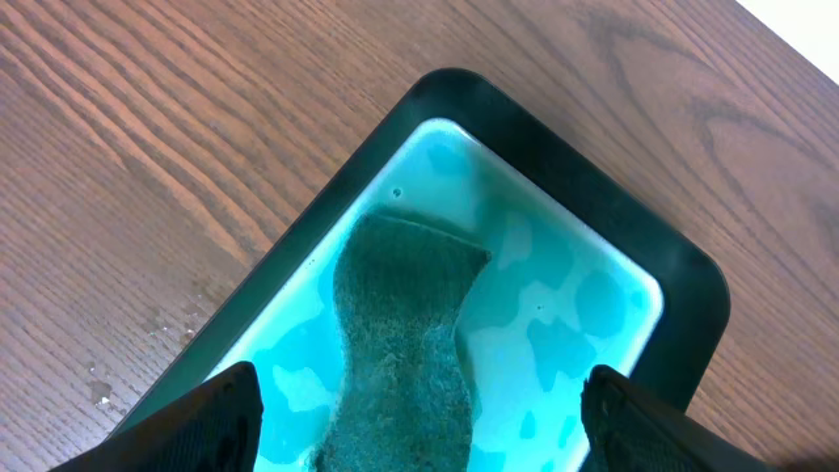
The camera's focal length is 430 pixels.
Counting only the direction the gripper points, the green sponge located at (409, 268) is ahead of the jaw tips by 9.0 cm.
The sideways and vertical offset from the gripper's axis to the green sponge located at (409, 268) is 0.5 cm left and 2.2 cm down.
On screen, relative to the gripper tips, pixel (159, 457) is lower.
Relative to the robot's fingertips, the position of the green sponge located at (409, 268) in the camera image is higher.
